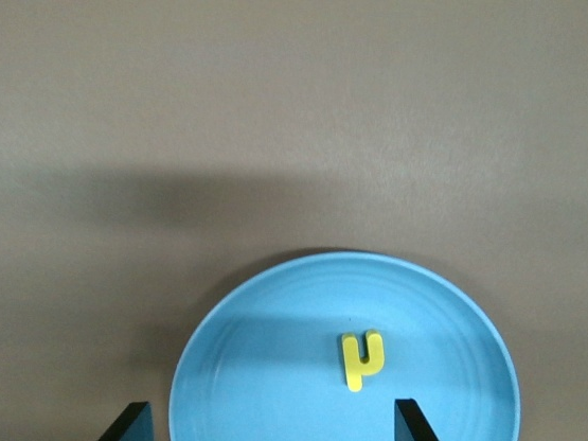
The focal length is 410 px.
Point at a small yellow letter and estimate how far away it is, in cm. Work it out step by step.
Position in the image: (353, 366)
Opposite edges: (345, 363), (384, 358)
Size in pixels = √((384 − 345)² + (363 − 358)²) = 39 px
Physical size ≈ 2.2 cm
Depth = focal length × physical size / size in pixels = 410 × 2.2 / 39 = 23.1 cm
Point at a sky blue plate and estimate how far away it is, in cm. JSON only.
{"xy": [268, 362], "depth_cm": 24.2}
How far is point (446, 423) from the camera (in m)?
0.246
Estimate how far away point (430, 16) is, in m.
0.216
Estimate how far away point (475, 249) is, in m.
0.237
